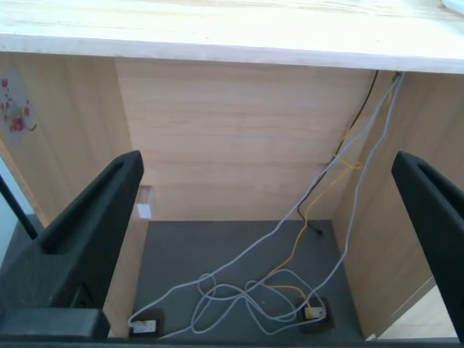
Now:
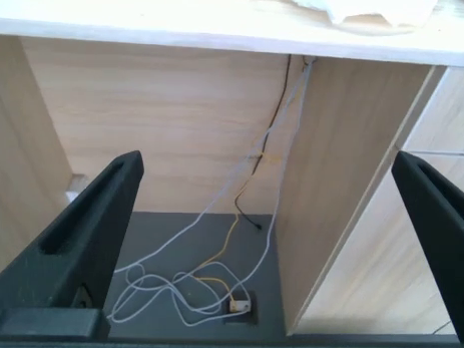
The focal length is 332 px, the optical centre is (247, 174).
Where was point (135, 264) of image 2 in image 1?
[209, 274]
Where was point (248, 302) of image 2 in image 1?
[322, 308]
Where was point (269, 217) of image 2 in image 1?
[328, 222]
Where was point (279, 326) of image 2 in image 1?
[356, 331]
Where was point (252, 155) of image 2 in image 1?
[322, 162]
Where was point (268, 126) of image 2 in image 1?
[343, 135]
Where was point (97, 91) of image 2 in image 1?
[182, 103]
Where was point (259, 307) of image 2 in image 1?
[333, 313]
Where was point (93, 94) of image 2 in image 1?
[177, 106]
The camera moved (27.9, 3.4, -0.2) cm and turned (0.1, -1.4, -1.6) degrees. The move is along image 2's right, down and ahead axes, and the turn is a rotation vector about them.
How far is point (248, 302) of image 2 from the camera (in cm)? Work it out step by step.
In image 1: (322, 308)
Lens distortion: small
Without the rotation = (322, 308) rotated by (-0.1, 1.4, 1.6) degrees = (327, 312)
Disparity in x = 327 - 248 = 79 px
Pixels from centre = 327 - 247 = 80 px
Depth = (focal length * move right - pixels from centre * move ahead) / disparity = (332 * 27.9 - 80 * (-0.2)) / 79 = (9262.8 - (-16)) / 79 = 9278.8 / 79 = 117.5 cm
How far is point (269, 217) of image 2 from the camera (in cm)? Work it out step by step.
In image 1: (328, 222)
Lens distortion: small
Without the rotation = (328, 222) rotated by (-0.1, 1.4, 1.6) degrees = (335, 225)
Disparity in x = 335 - 269 = 66 px
Pixels from centre = 335 - 247 = 88 px
Depth = (focal length * move right - pixels from centre * move ahead) / disparity = (332 * 27.9 - 88 * (-0.2)) / 66 = (9262.8 - (-17.6)) / 66 = 9280.4 / 66 = 140.6 cm
